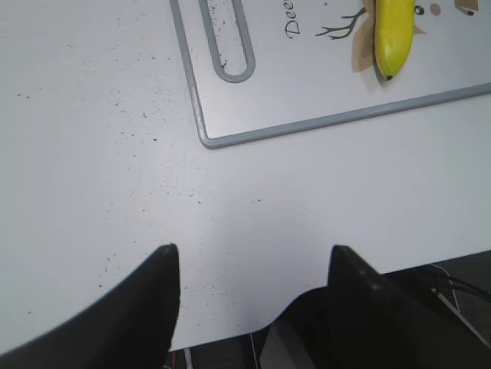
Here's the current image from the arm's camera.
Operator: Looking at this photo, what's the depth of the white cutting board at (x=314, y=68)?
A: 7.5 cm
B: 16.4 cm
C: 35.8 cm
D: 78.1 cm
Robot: C: 35.8 cm
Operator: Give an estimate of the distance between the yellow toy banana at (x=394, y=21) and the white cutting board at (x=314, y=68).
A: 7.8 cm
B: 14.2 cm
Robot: A: 7.8 cm
